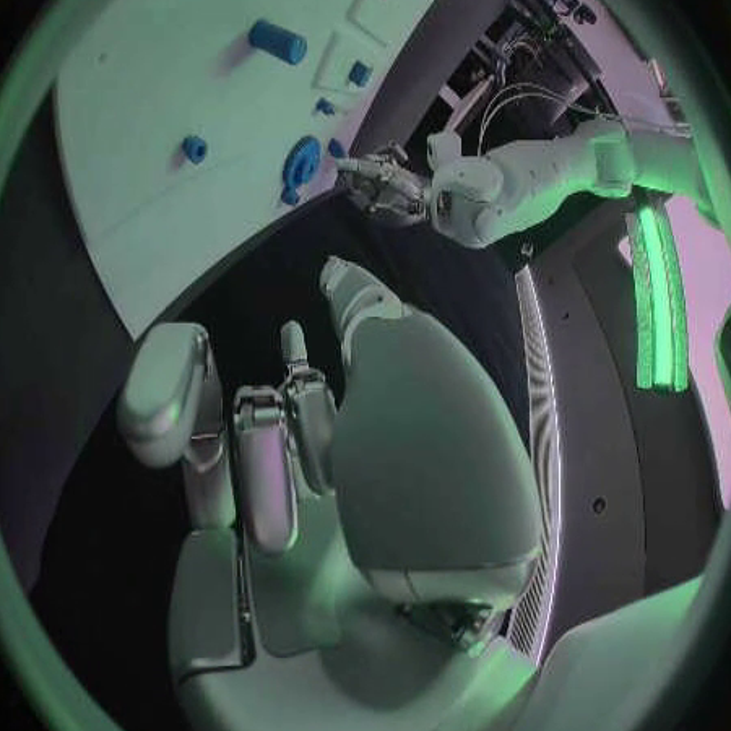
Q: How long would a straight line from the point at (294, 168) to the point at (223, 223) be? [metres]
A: approx. 0.099 m
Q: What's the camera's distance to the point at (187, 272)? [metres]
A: approx. 0.176 m
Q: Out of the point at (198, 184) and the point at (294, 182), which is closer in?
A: the point at (198, 184)
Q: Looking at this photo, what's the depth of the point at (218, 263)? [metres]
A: approx. 0.225 m
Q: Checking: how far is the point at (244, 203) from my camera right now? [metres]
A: approx. 0.196 m
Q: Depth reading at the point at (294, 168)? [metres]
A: approx. 0.214 m
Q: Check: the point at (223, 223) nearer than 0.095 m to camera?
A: no
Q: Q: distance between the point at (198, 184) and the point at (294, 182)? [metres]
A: approx. 0.139 m
